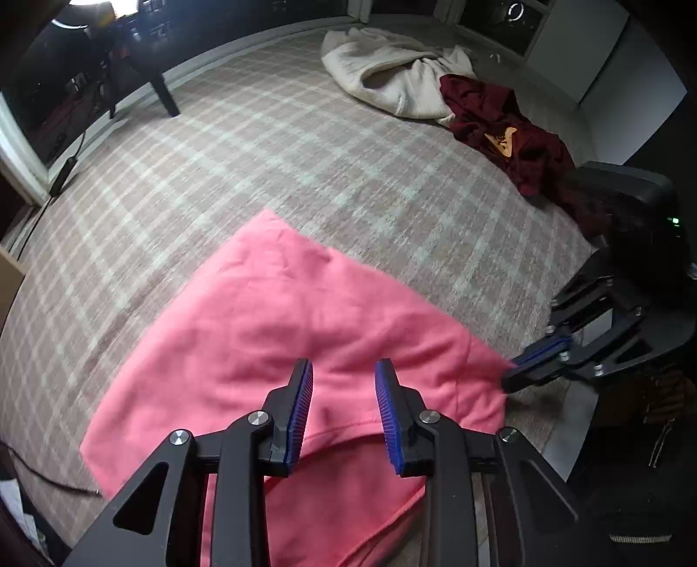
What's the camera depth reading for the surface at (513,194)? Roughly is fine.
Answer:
Close to 25 cm.
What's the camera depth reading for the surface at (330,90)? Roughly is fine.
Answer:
Close to 28 cm.
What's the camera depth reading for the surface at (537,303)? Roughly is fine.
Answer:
Close to 20 cm.
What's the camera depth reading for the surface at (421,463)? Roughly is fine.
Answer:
Close to 6 cm.
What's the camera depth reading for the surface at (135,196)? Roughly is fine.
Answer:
Close to 20 cm.
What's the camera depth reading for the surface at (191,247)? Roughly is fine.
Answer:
Close to 19 cm.
